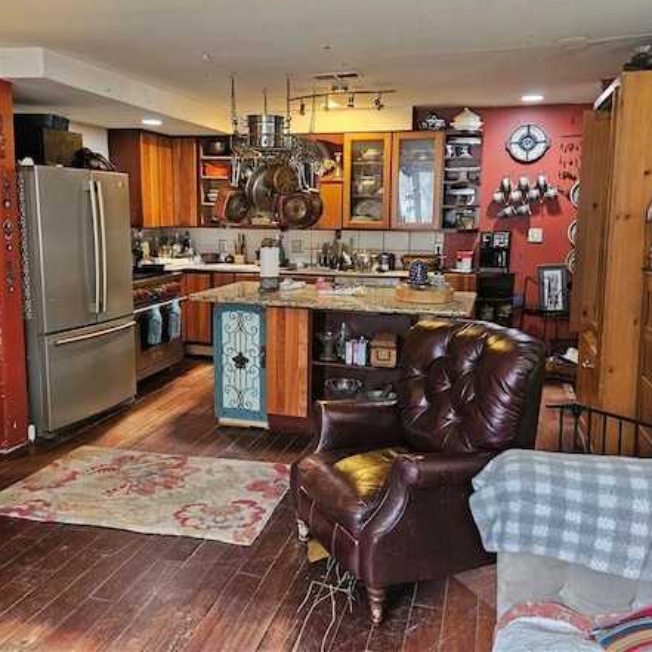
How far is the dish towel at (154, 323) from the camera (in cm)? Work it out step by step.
Opposite edges: (155, 305), (154, 345)
Physical span ≈ 34.9 cm
Span in pixels = √((155 − 154)² + (345 − 305)²) = 40 px
Focal length ≈ 620 px
Depth = focal length × physical span / span in pixels = 620 × 34.9 / 40 = 541.0 cm
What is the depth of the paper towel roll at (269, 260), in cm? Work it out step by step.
Opposite edges: (269, 246), (269, 278)
Physical span ≈ 22.9 cm
Span in pixels = 278 − 246 = 32 px
Depth = focal length × physical span / span in pixels = 620 × 22.9 / 32 = 443.7 cm
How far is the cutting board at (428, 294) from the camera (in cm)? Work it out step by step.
Opposite edges: (395, 293), (454, 297)
Physical span ≈ 37.3 cm
Span in pixels = √((454 − 395)² + (297 − 293)²) = 59 px
Depth = focal length × physical span / span in pixels = 620 × 37.3 / 59 = 392.0 cm
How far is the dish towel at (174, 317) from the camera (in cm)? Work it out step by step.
Opposite edges: (174, 299), (174, 339)
Physical span ≈ 36.7 cm
Span in pixels = 339 − 299 = 40 px
Depth = focal length × physical span / span in pixels = 620 × 36.7 / 40 = 568.9 cm
